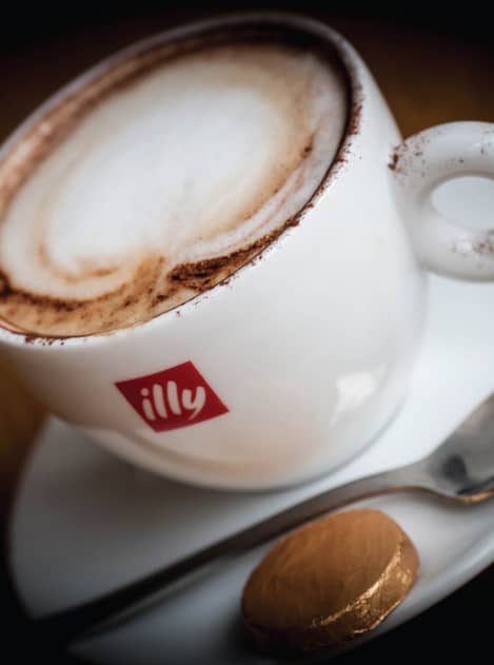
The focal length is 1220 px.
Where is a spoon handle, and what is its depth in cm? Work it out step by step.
Location: (209, 555)
Endpoints: (41, 634), (417, 464)
Apparent span = sqrt((417 - 41)^2 + (634 - 464)^2) = 413 px
True span ≈ 8.9 cm
Distance from the camera = focal length * true span / apparent span = 1220 * 8.9 / 413 = 26.3 cm
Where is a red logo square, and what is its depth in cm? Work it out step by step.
Location: (172, 397)
Endpoints: (118, 389), (223, 404)
Apparent span = sqrt((223 - 118)^2 + (404 - 389)^2) = 106 px
True span ≈ 2.0 cm
Distance from the camera = focal length * true span / apparent span = 1220 * 2.0 / 106 = 23.0 cm
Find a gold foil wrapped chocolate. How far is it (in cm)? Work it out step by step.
Location: (329, 583)
Endpoints: (249, 627), (409, 539)
Apparent span = sqrt((409 - 249)^2 + (627 - 539)^2) = 183 px
True span ≈ 3.5 cm
Distance from the camera = focal length * true span / apparent span = 1220 * 3.5 / 183 = 23.3 cm
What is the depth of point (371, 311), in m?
0.240
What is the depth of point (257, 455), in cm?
25.1
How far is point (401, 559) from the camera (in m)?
0.232
